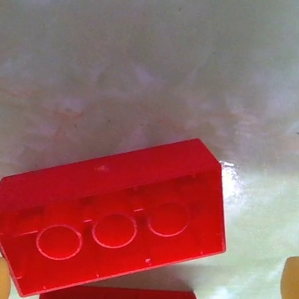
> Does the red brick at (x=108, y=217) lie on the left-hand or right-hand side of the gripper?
left
